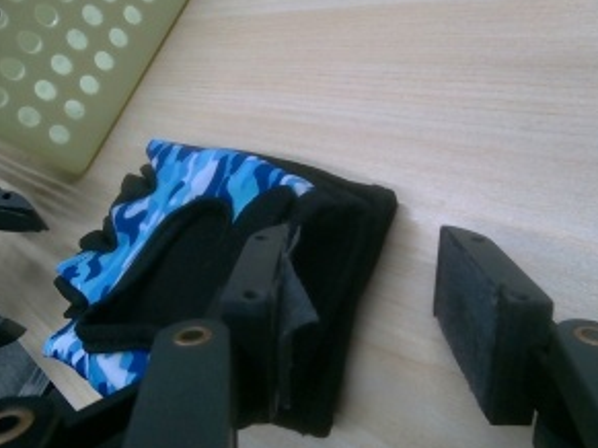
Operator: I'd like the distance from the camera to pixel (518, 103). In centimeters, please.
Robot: 12.4cm
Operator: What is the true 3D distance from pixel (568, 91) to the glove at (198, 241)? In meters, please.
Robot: 0.117m
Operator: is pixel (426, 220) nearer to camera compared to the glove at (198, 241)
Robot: Yes
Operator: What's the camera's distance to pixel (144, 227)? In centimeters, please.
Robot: 16.5cm
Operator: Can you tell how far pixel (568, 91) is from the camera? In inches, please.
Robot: 4.6in
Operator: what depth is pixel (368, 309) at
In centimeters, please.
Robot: 12.4cm
